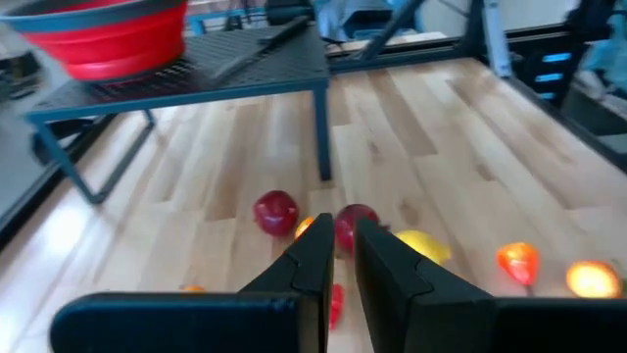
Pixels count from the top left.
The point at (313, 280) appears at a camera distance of 6.3 cm.
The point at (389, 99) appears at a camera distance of 54.6 cm.
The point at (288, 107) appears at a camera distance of 56.2 cm.
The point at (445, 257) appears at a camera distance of 27.6 cm.
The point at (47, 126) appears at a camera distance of 33.8 cm.
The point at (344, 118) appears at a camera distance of 51.5 cm.
